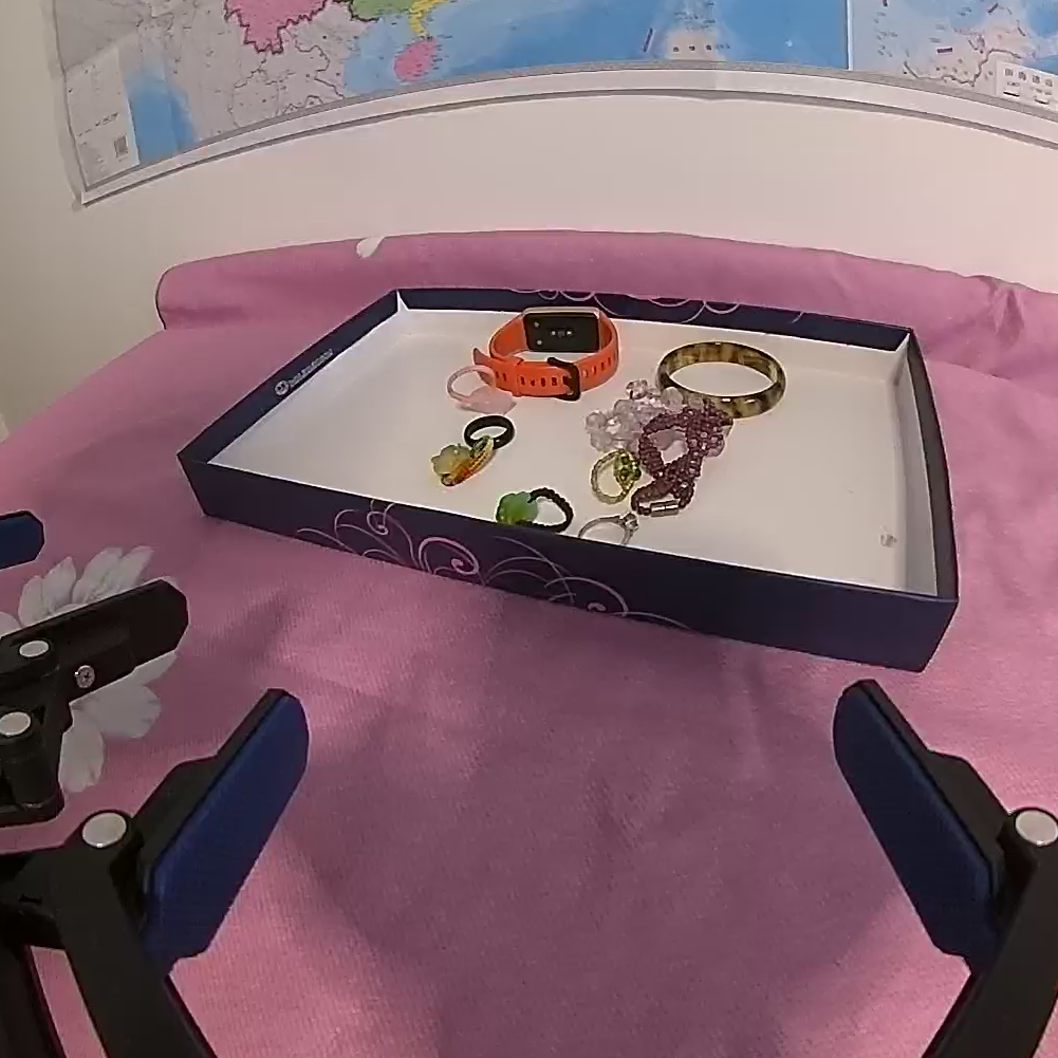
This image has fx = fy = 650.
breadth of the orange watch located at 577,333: 0.072 meters
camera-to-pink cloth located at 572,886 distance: 0.136 meters
